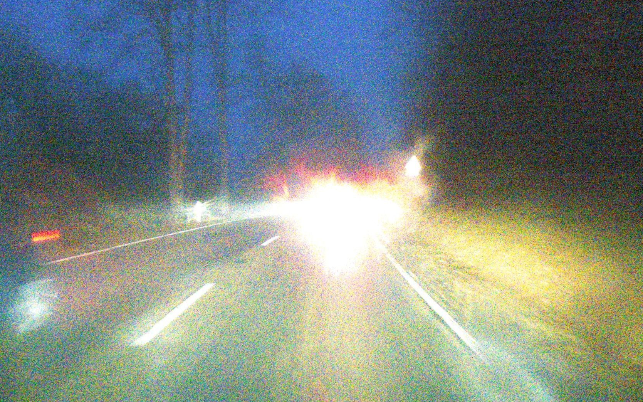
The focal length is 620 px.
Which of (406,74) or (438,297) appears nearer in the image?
(438,297)

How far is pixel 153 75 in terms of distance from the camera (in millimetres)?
39603

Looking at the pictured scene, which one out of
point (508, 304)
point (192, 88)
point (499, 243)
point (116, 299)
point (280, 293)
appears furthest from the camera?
point (192, 88)

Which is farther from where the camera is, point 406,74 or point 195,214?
point 406,74

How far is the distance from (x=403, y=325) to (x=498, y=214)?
827cm

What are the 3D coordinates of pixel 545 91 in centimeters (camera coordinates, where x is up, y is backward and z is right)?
(304, -1800, 653)

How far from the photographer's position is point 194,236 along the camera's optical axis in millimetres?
27800

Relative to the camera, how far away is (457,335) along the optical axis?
691 cm

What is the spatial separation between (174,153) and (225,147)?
25.6 ft

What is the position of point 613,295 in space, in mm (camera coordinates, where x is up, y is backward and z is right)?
(-1032, -7154, 3375)

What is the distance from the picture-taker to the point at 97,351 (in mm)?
5937

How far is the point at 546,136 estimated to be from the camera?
1752 cm

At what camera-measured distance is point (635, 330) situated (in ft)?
20.4

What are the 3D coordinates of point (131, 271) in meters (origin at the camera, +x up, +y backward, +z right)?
(-1.23, -11.52, -3.51)

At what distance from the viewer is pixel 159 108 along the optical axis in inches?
1615

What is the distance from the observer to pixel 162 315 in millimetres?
7457

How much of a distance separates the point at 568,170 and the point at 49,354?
1219cm

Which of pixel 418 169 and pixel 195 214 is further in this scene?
pixel 418 169

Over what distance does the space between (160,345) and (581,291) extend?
16.9ft

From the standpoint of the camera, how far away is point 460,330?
7242 mm

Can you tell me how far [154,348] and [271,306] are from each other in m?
2.20

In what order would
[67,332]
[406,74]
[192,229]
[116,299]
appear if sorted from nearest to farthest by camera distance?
[67,332], [116,299], [192,229], [406,74]

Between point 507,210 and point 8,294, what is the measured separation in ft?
39.1
